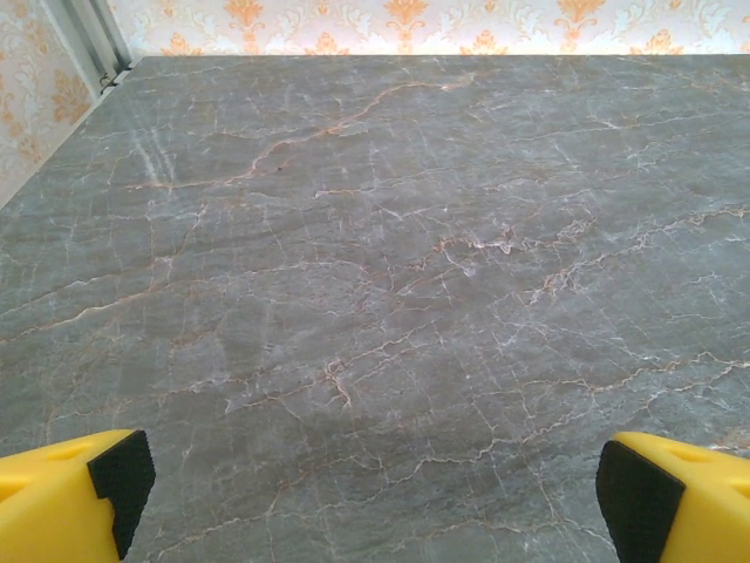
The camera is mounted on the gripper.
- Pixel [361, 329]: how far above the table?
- 0.0 centimeters
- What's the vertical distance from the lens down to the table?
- 17.2 centimeters
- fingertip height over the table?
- 7.8 centimeters
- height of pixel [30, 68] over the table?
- 1.5 centimeters
